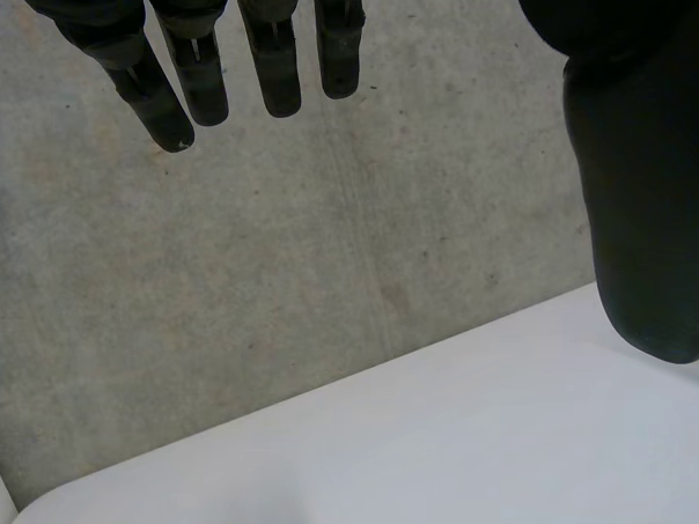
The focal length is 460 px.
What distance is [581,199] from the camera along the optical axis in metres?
0.819

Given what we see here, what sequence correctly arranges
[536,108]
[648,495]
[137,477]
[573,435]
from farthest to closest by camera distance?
[536,108], [137,477], [573,435], [648,495]

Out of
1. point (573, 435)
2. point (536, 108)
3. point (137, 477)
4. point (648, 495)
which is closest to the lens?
point (648, 495)

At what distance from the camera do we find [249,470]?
0.560 meters

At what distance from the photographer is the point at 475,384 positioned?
625mm

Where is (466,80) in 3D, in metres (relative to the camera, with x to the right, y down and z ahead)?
(0.189, -0.292, 0.726)

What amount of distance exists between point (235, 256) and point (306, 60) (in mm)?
300

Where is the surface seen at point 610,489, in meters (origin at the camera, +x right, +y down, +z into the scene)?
(0.253, 0.221, 0.434)

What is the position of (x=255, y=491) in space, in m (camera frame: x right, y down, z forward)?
(-0.109, 0.265, 0.522)

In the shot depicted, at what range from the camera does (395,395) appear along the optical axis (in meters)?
0.646

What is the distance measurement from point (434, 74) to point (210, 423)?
0.638 meters

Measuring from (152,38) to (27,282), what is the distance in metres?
0.360

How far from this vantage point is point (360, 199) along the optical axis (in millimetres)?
702

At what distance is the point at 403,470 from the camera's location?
0.507 metres

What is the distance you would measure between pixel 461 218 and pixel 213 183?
1.300ft

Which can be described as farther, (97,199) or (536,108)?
(536,108)

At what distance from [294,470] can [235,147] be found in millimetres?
434

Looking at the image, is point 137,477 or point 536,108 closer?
point 137,477

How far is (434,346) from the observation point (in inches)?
29.59

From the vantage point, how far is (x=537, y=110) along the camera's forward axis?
2.523 feet

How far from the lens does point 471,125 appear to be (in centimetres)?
73.8

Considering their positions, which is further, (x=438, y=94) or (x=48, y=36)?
(x=438, y=94)

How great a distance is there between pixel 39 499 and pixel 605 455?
2.336 feet
